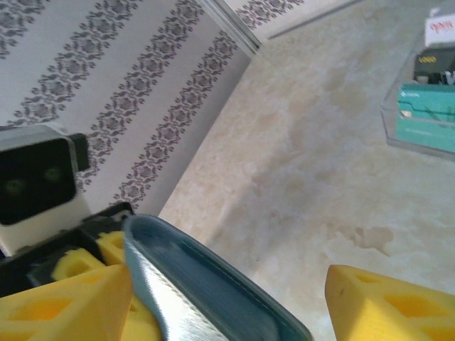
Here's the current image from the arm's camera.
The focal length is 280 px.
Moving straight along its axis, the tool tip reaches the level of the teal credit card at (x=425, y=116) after 19.9cm.
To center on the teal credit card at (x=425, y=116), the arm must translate right.
